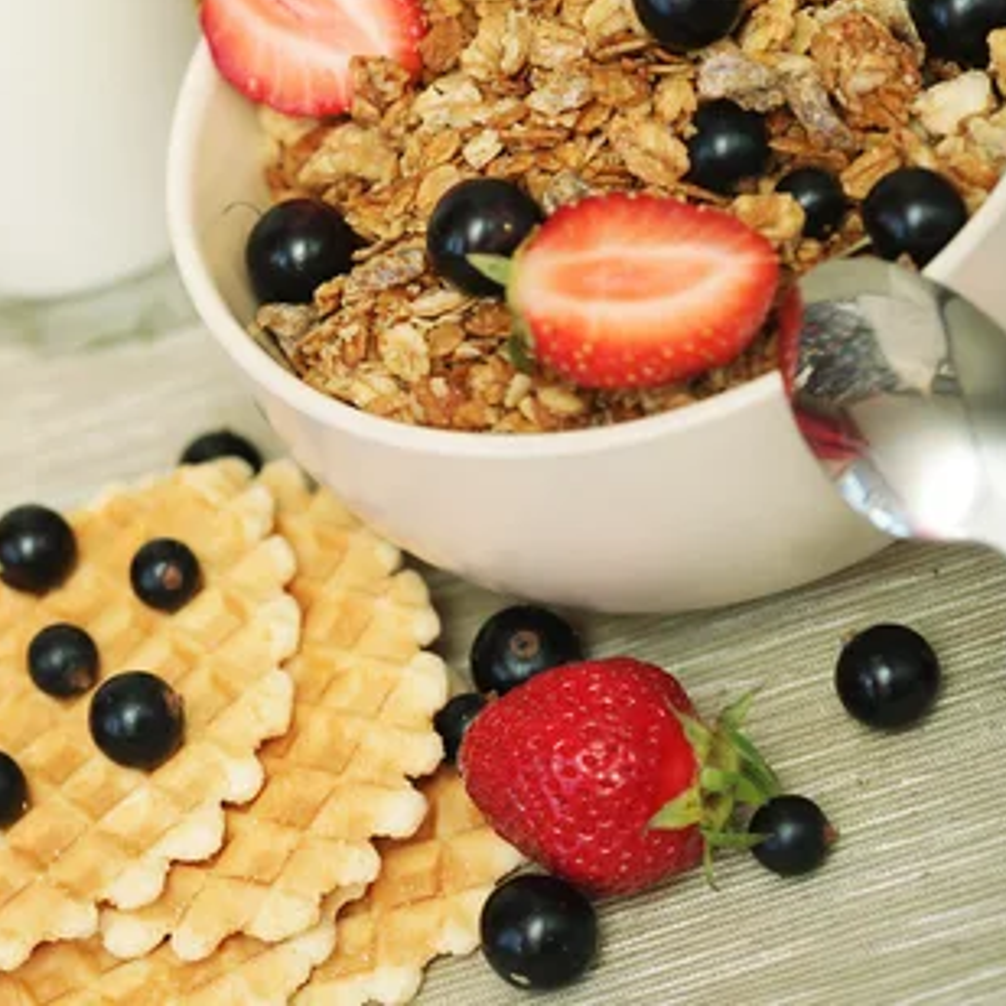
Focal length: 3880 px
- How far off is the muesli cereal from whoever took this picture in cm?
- About 48.5 cm.
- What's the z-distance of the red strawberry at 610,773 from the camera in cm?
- About 44.9 cm.
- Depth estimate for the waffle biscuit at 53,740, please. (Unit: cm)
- About 50.2 cm.
